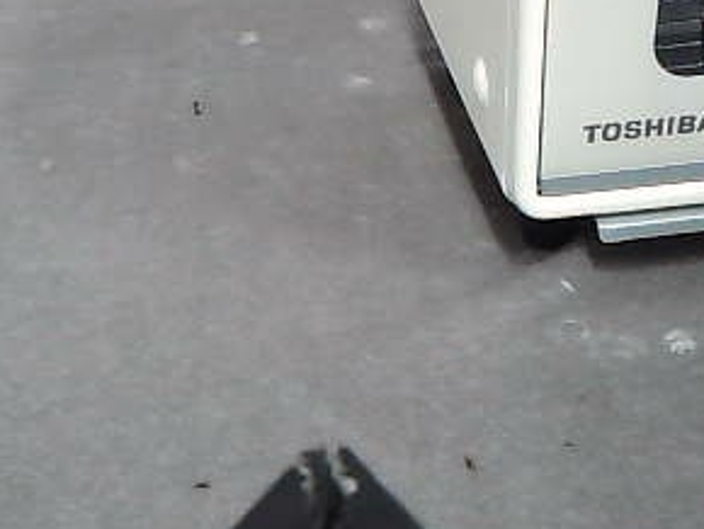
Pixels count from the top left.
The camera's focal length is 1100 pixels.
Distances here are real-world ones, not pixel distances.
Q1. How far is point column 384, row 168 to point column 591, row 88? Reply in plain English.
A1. That's roughly 12.7 cm.

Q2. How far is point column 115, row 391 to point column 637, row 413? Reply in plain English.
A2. That's roughly 15.6 cm.

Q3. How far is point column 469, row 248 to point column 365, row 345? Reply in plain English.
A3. That's roughly 6.6 cm.

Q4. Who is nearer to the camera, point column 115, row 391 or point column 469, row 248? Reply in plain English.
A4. That's point column 115, row 391.

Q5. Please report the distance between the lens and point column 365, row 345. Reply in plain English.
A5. It's about 35.0 cm away.

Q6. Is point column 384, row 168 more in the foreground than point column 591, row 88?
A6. no

